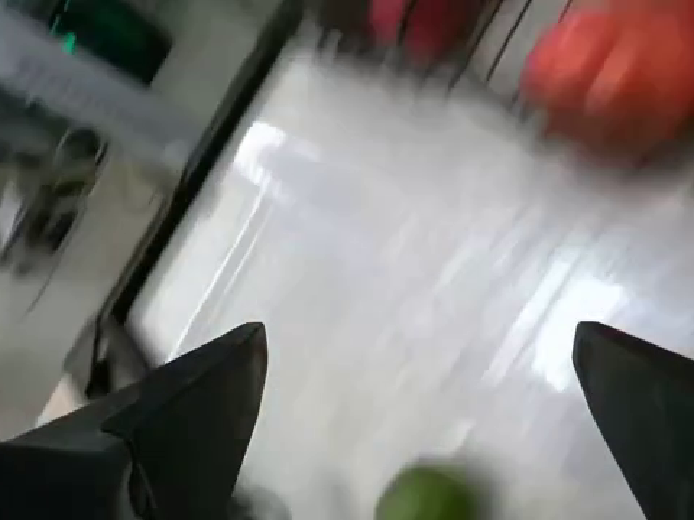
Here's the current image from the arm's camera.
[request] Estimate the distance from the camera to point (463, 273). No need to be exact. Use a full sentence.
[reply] The distance from the camera to point (463, 273) comes out to 29 centimeters.
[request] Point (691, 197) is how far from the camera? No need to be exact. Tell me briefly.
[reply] The z-distance from the camera to point (691, 197) is 23 centimeters.
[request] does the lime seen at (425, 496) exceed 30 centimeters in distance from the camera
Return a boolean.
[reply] False
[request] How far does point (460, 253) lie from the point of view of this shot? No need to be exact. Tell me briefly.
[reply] From the lens, point (460, 253) is about 29 centimeters away.
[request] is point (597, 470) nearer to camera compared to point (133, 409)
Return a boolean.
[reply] False
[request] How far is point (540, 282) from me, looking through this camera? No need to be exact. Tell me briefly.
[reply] Along the camera's viewing axis, point (540, 282) is 26 centimeters out.
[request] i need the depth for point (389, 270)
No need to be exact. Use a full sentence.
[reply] Relative to the camera, point (389, 270) sits at a depth of 32 centimeters.
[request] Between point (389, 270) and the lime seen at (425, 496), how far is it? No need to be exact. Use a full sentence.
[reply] The 3D distance between the lime seen at (425, 496) and point (389, 270) comes to 15 centimeters.
